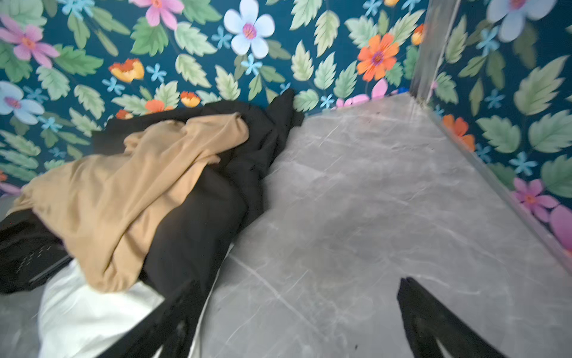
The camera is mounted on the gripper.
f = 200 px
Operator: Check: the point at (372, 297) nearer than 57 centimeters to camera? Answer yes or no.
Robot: yes
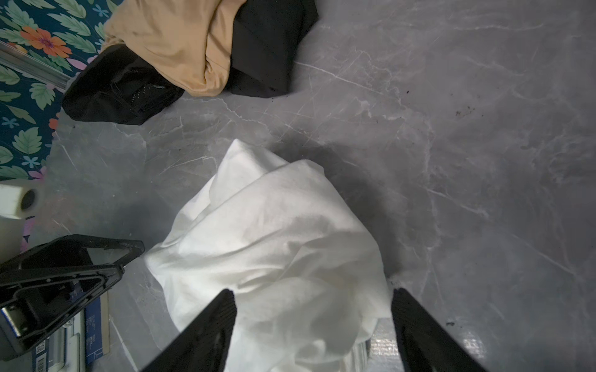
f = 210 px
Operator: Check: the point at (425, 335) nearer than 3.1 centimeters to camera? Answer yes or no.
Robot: no
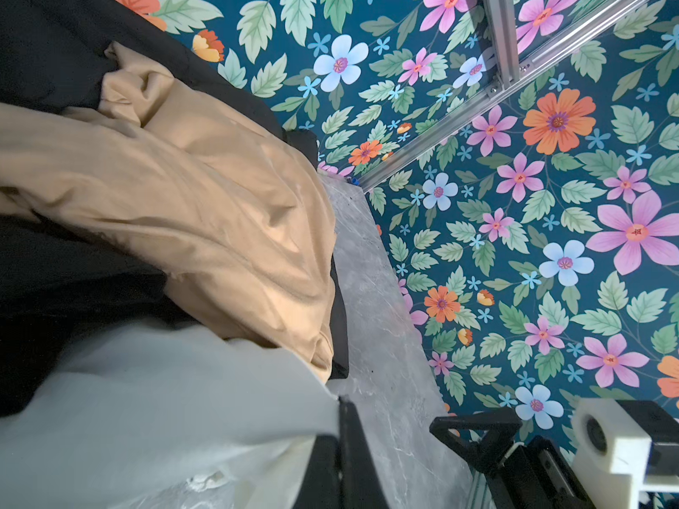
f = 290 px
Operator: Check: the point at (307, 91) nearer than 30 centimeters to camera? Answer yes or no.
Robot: no
